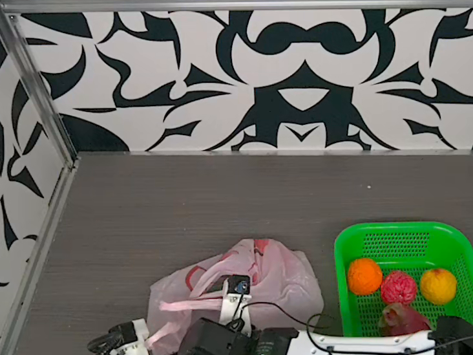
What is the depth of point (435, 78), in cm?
113.8
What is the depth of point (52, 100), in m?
1.159
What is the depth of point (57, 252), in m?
1.096
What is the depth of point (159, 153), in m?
1.276
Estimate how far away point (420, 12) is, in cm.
100.3
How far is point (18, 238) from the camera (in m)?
1.068
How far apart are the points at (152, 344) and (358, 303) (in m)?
0.464
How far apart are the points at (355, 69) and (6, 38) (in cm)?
74.5
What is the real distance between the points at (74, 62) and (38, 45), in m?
0.077
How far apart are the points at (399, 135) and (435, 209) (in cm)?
22.8
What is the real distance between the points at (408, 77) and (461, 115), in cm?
19.3
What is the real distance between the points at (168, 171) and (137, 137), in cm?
11.9
